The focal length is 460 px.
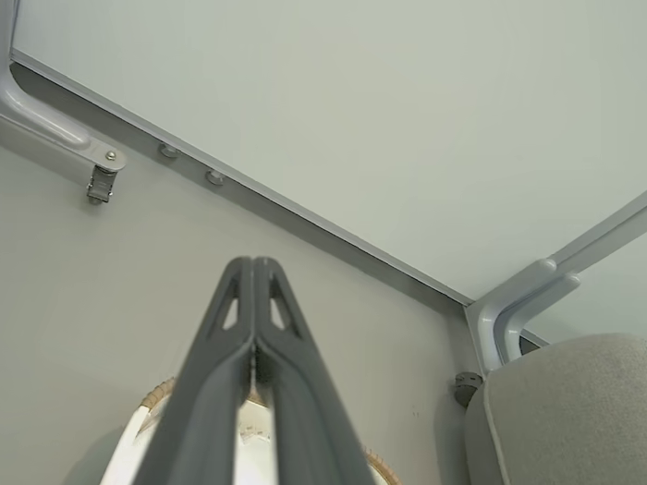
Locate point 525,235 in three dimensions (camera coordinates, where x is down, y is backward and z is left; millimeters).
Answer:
(-12, -835, -338)

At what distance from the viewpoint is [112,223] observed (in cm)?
62.6

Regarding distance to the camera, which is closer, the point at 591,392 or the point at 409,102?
the point at 591,392

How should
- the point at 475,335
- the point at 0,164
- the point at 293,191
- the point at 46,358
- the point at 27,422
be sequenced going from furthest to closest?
the point at 475,335 > the point at 293,191 > the point at 0,164 > the point at 46,358 > the point at 27,422

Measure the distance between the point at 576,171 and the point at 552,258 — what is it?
0.183 m

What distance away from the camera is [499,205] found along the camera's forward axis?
31.28 inches

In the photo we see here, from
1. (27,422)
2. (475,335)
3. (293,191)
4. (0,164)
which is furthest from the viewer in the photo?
(475,335)

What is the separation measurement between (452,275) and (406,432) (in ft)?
1.029

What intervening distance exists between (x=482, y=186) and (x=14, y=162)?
2.336 ft

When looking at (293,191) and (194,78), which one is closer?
(194,78)

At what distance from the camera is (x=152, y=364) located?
536 millimetres

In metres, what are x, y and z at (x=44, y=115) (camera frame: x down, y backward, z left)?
(-0.170, -0.549, 0.366)

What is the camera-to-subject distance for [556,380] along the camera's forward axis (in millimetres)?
642

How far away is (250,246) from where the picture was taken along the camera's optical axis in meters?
0.779

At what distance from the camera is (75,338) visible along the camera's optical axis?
0.494 metres

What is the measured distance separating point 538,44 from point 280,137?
13.99 inches

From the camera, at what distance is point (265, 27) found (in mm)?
596

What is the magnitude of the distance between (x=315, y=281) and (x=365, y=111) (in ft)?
1.007

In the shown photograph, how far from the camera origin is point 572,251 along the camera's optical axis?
33.99 inches

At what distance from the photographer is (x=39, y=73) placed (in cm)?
63.1

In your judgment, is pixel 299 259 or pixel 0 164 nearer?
pixel 0 164

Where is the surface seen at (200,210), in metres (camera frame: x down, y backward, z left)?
(-0.056, -0.756, 0.208)

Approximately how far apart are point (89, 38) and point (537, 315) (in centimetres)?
95.4
